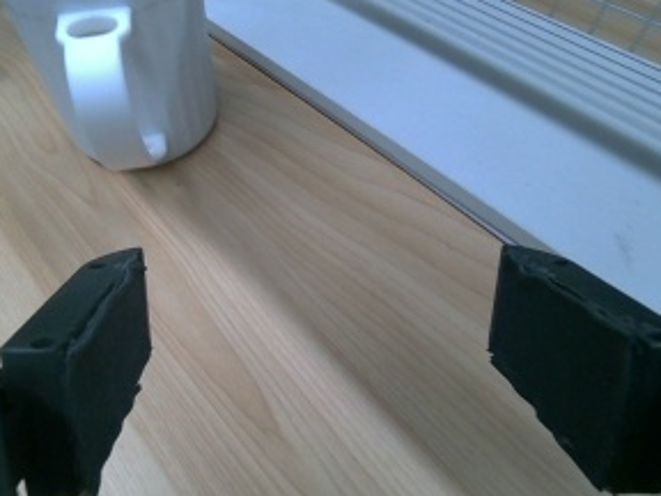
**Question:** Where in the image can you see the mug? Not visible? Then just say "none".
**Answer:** (125, 63)

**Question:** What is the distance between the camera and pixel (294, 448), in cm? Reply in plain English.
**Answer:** From where the picture was taken, pixel (294, 448) is about 18.0 cm away.

